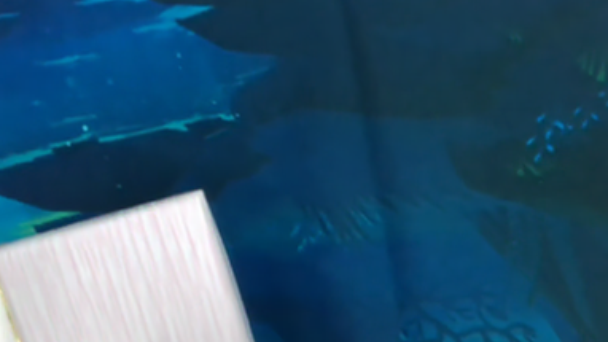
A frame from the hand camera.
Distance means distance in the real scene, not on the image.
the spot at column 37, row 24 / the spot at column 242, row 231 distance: 123 millimetres
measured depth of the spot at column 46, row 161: 321 millimetres
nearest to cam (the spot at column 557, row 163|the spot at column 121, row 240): the spot at column 121, row 240
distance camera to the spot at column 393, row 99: 297 millimetres
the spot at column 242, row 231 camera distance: 309 millimetres
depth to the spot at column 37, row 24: 319 millimetres
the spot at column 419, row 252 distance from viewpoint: 298 millimetres
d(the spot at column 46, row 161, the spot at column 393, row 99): 152 millimetres
